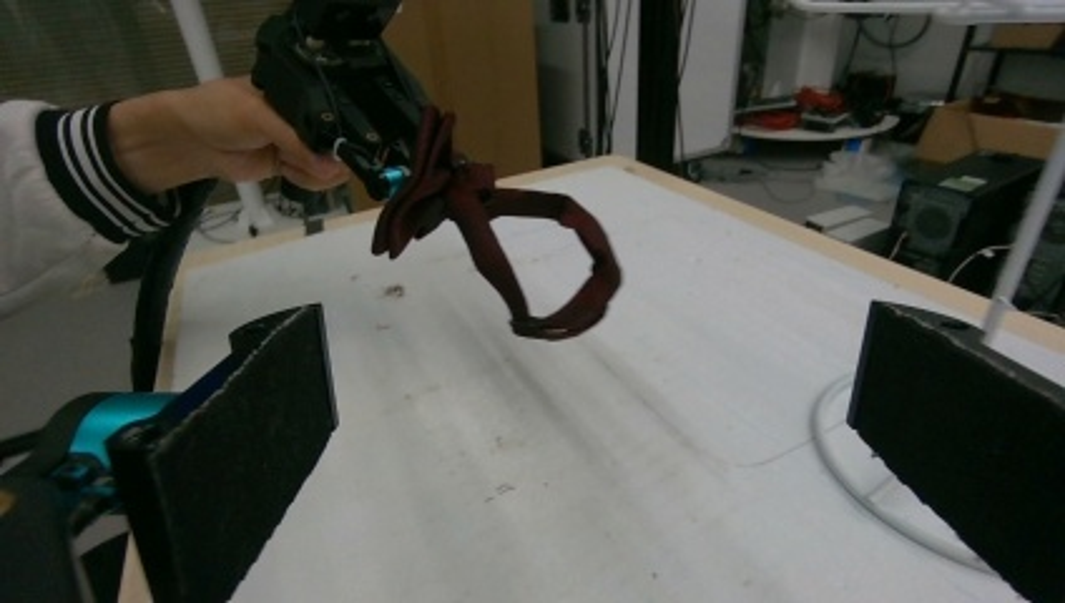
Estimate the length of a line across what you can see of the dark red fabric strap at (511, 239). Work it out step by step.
Real size ≈ 9.7 cm
Opposite edges: (409, 181), (612, 297)
Size in pixels = √((612 − 409)² + (297 − 181)²) = 234 px
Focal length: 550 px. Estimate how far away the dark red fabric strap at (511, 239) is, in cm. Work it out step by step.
Distance = focal length × real size / size in pixels = 550 × 9.7 / 234 = 22.8 cm
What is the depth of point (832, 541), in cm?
24.1
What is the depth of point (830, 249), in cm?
49.7
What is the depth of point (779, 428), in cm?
30.2
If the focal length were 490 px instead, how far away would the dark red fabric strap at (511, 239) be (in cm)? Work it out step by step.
Distance = focal length × real size / size in pixels = 490 × 9.7 / 234 = 20.3 cm
